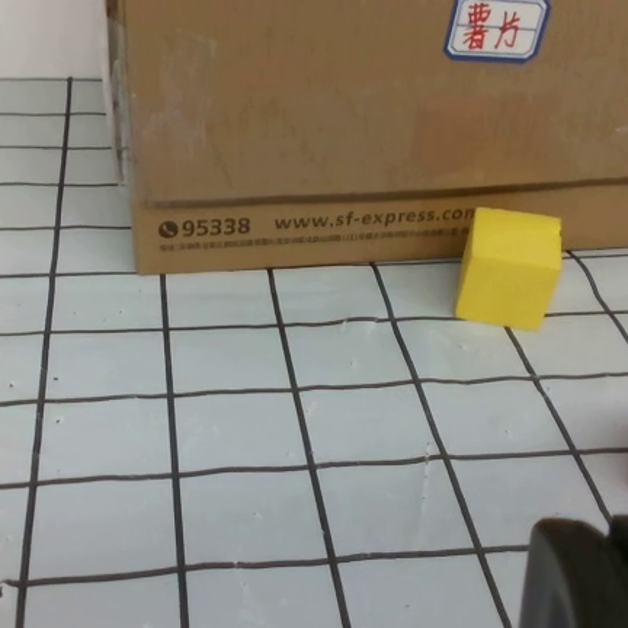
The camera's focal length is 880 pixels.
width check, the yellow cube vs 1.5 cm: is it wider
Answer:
yes
